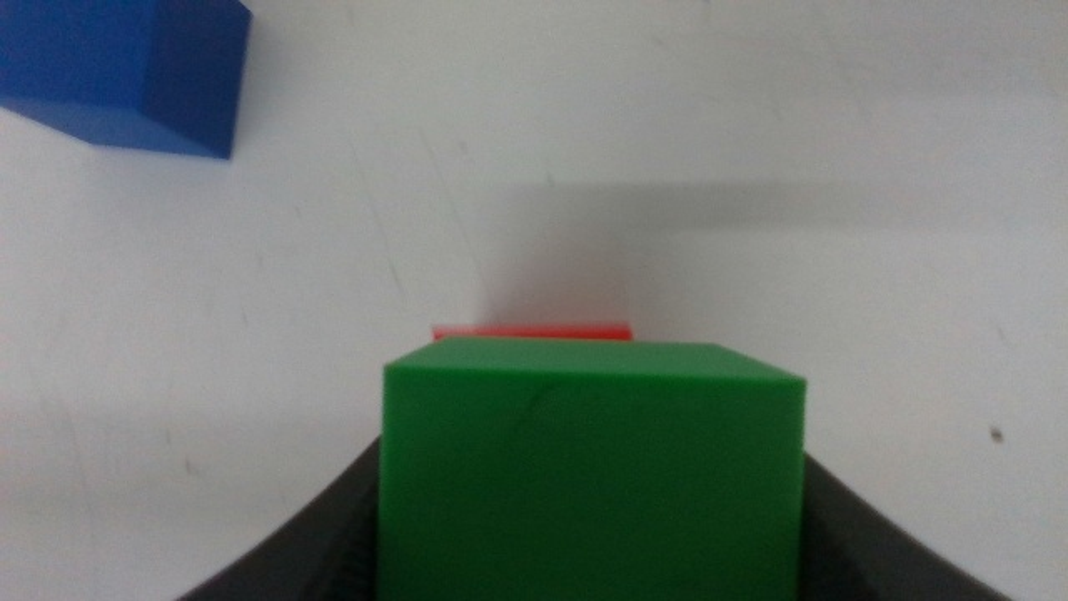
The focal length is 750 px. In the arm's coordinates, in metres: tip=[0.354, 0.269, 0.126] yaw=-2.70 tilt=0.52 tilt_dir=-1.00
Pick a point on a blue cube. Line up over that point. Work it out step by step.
Blue cube: at (120, 67)
Where the gripper would land: (569, 508)
Offset right in the image ≈ -0.118 m
Offset up in the image ≈ 0.104 m
Image right, in the arm's axes = (cos(yaw), sin(yaw)) = (cos(-2.70), sin(-2.70)) = (-0.904, -0.427)
Image up, in the arm's axes = (-sin(yaw), cos(yaw)) = (0.427, -0.904)
Move = offset right · image right + offset up · image up = -0.118 · (-0.904, -0.427) + 0.104 · (0.427, -0.904) = (0.151, -0.044) m
New position = tip + move = (0.354, 0.269) + (0.151, -0.044) = (0.505, 0.225) m
Length of the move = √(0.151² + (-0.044)²) = 0.157 m
Lined up to begin with (within 0.02 m)? 0.157 ≥ 0.02, so no
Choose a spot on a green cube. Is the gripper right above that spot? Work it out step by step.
Green cube: at (594, 459)
Where the gripper would land: (569, 508)
Offset right in the image ≈ 0.004 m
Offset up in the image ≈ 0.008 m
Image right, in the arm's axes = (cos(yaw), sin(yaw)) = (cos(-2.70), sin(-2.70)) = (-0.904, -0.427)
Image up, in the arm's axes = (-sin(yaw), cos(yaw)) = (0.427, -0.904)
Move = offset right · image right + offset up · image up = 0.004 · (-0.904, -0.427) + 0.008 · (0.427, -0.904) = (0.000, -0.009) m
New position = tip + move = (0.354, 0.269) + (0.000, -0.009) = (0.354, 0.260) m
Length of the move = √(0.000² + (-0.009)²) = 0.009 m
Lined up (within 0.02 m)? 0.009 < 0.02, so yes
